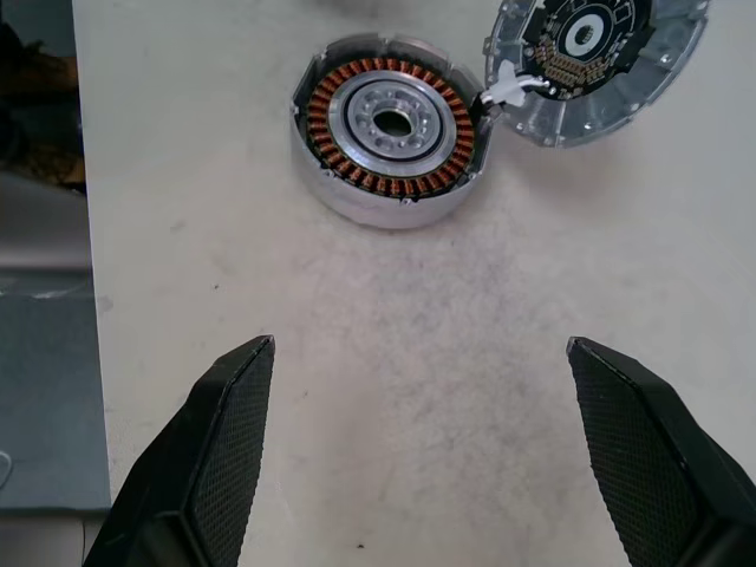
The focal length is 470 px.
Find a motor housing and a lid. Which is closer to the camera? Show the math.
Motor housing: at (392, 126), depth: about 20.8 cm
Lid: at (598, 57), depth: about 17.5 cm
Compare the depths: 17.5 < 20.8
Closer: lid
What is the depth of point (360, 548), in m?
0.154
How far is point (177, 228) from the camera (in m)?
0.191
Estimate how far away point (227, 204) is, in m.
0.200
